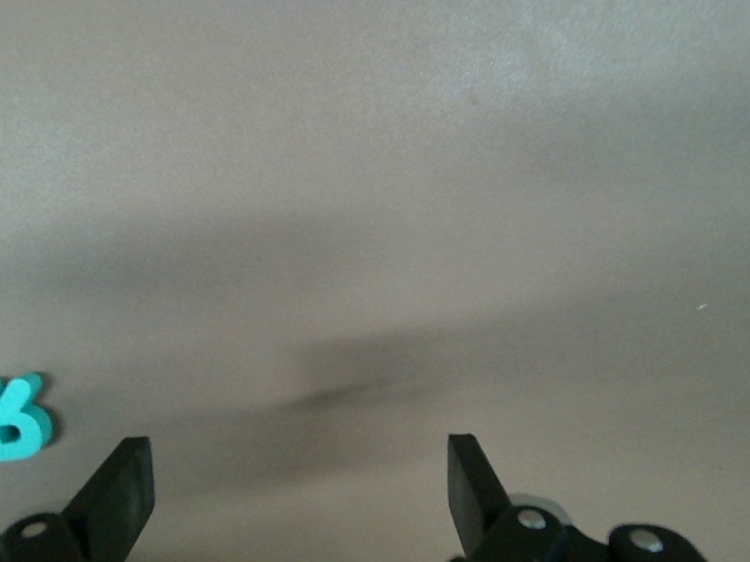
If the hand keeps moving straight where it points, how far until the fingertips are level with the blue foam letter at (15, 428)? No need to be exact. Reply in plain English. I'd say 56 millimetres.
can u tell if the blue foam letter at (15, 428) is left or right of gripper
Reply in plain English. Left.
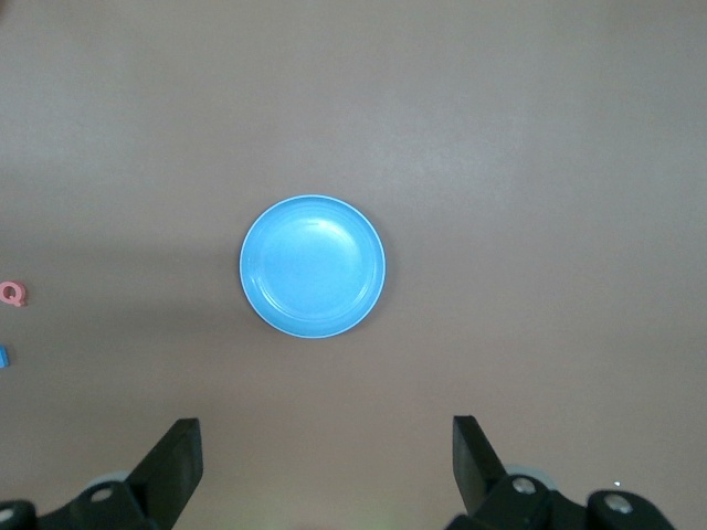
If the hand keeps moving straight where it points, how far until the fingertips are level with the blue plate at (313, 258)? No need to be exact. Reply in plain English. I'd say 437 millimetres.
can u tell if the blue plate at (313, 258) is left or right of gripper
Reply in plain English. Left.
